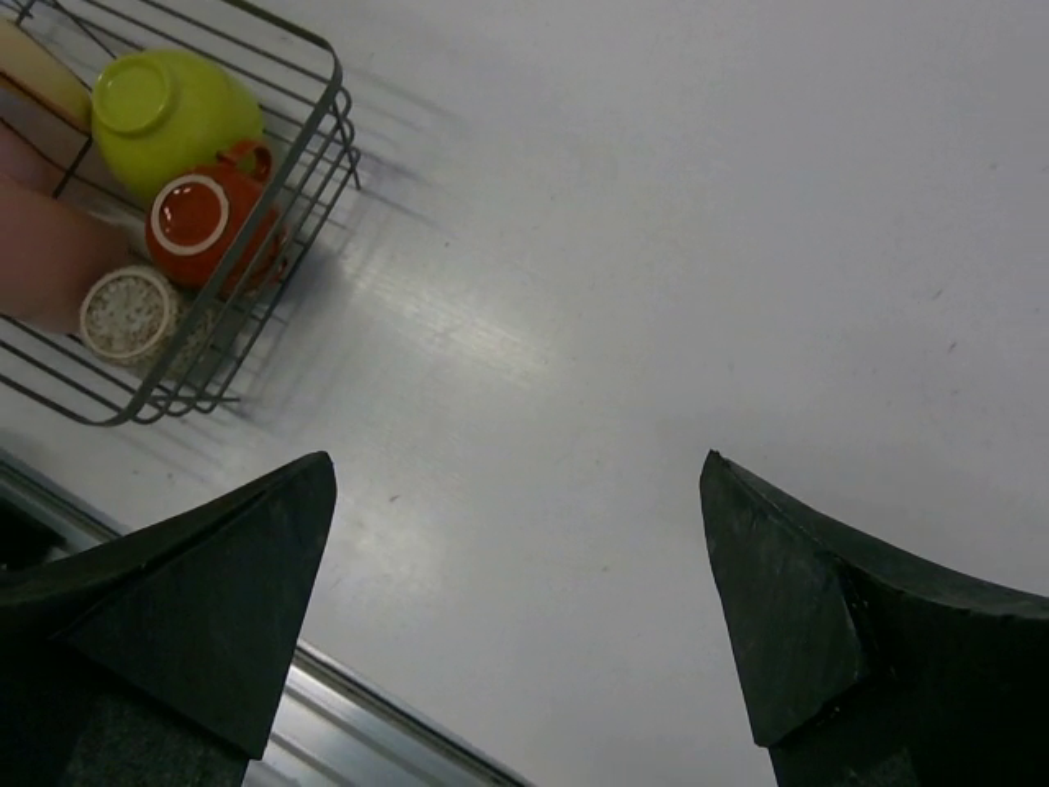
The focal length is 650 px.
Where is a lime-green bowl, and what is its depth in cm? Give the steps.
Pixel: (169, 107)
Endpoints: (101, 150), (228, 76)
Size in pixels = √((228 - 101)² + (150 - 76)²) = 147 px
Real size ≈ 9.3 cm
Distance from the camera = focal length · real size / size in pixels = 650 · 9.3 / 147 = 41.1 cm
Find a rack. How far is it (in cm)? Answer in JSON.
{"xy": [292, 81], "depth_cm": 48.2}
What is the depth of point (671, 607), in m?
0.406
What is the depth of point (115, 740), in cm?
7.5
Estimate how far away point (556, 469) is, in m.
0.425
